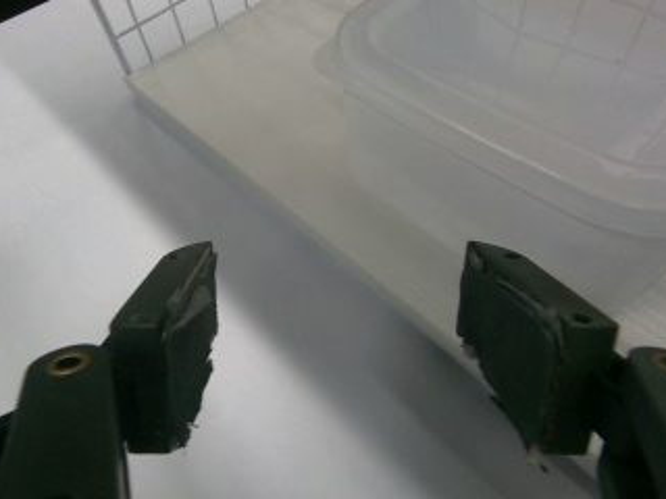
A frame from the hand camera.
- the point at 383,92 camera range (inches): 5.2
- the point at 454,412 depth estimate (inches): 6.2
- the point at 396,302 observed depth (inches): 6.6
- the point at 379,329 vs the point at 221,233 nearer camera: point at 379,329
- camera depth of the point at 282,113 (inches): 8.9
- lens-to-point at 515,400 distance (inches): 3.4
